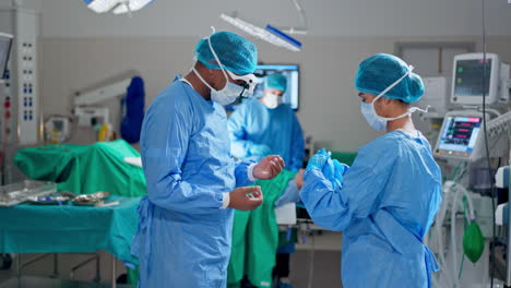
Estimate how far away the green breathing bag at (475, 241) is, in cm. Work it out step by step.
Edges: (473, 220), (473, 263)
Real size ≈ 26.9 cm
Apparent size = 263 - 220 = 43 px
Focal length ≈ 500 px
Depth = focal length × real size / apparent size = 500 × 26.9 / 43 = 312.8 cm
